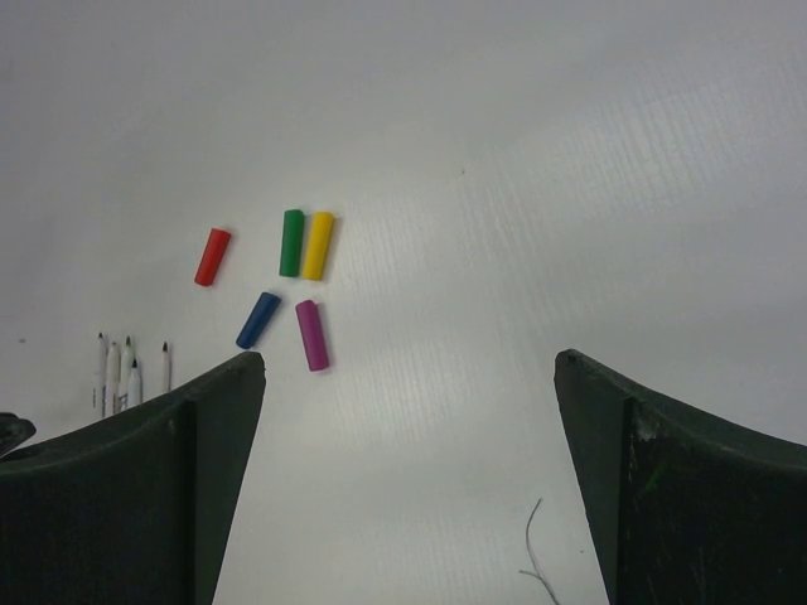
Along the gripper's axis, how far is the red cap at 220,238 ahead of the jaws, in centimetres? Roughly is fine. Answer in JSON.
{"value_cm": 17}
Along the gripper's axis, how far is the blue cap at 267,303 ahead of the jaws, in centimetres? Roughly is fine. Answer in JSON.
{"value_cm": 12}
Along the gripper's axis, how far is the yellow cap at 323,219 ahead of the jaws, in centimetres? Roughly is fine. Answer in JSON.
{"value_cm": 15}
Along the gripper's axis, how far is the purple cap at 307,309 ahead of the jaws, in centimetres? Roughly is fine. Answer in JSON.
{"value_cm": 10}
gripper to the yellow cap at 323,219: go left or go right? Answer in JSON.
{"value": "left"}
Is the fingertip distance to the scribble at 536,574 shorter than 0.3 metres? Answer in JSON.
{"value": true}
